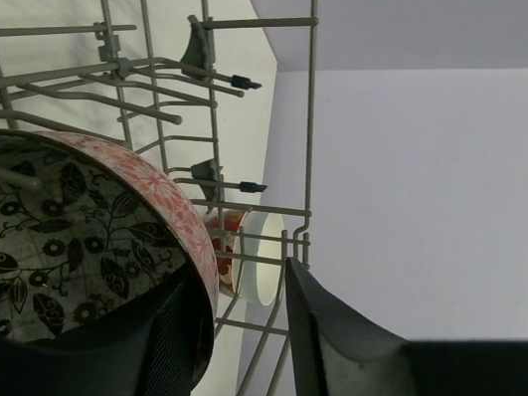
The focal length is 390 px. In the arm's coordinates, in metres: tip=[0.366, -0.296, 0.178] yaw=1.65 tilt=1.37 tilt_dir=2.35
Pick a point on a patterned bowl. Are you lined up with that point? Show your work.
Patterned bowl: pixel (40, 263)
Where the gripper would land if lowered vertically: (138, 252)
Offset right in the image: about -0.003 m
Offset up in the image: about -0.009 m
Image right, in the arm's axes = (cos(yaw), sin(yaw)) = (cos(1.65), sin(1.65)) = (-0.079, 0.997)
Image up, in the arm's axes = (-sin(yaw), cos(yaw)) = (-0.997, -0.079)
Move = offset right * image right + offset up * image up = -0.003 * (-0.079, 0.997) + (-0.009) * (-0.997, -0.079) = (0.009, -0.002) m
New position = tip + move = (0.366, -0.296) + (0.009, -0.002) = (0.375, -0.298) m
Length of the move = sqrt(0.009^2 + (-0.002)^2) = 0.009 m
Lined up (within 0.02 m)? 0.009 < 0.02, so yes
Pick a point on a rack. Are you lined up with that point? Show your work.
Rack: pixel (115, 72)
Where the gripper would land if lowered vertically: (138, 252)
Offset right in the image: about 0.097 m (as if seen from straight overhead; perspective puts the point's pixel left of the landing spot)
Offset up in the image: about 0.089 m
Image right, in the arm's axes = (cos(yaw), sin(yaw)) = (cos(1.65), sin(1.65)) = (-0.079, 0.997)
Image up, in the arm's axes = (-sin(yaw), cos(yaw)) = (-0.997, -0.079)
Move = offset right * image right + offset up * image up = 0.097 * (-0.079, 0.997) + 0.089 * (-0.997, -0.079) = (-0.096, 0.090) m
New position = tip + move = (0.366, -0.296) + (-0.096, 0.090) = (0.270, -0.206) m
Length of the move = sqrt((-0.096)^2 + 0.090^2) = 0.132 m
Lined up (within 0.02 m)? 0.132 >= 0.02, so no
